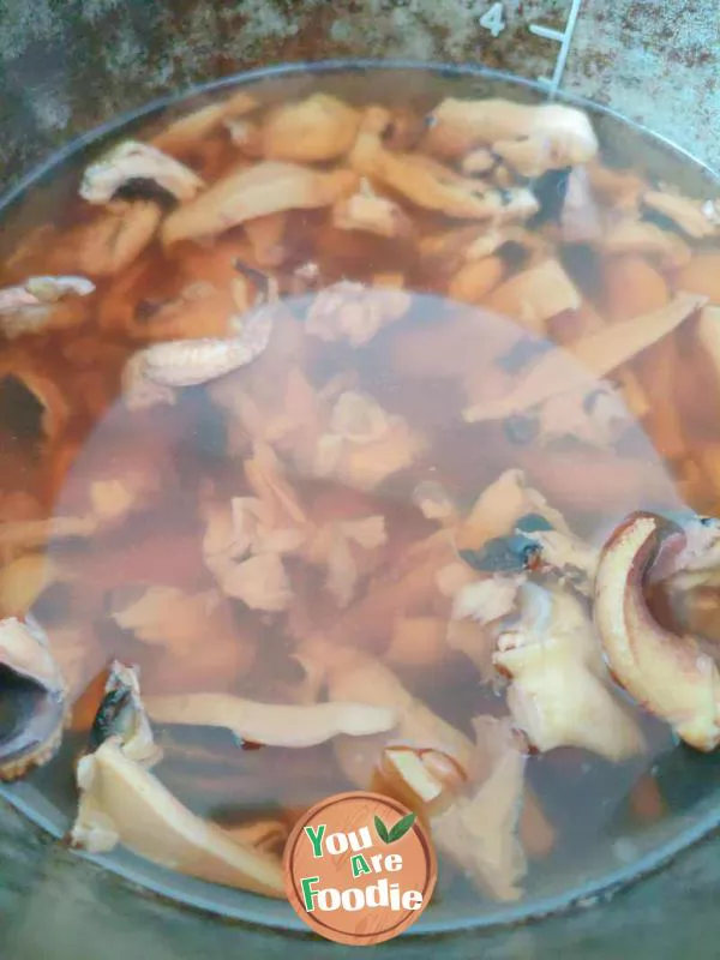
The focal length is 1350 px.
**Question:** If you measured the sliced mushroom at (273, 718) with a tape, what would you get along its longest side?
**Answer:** approximately 6.3cm

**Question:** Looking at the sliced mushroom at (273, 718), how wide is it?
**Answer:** approximately 1.0cm

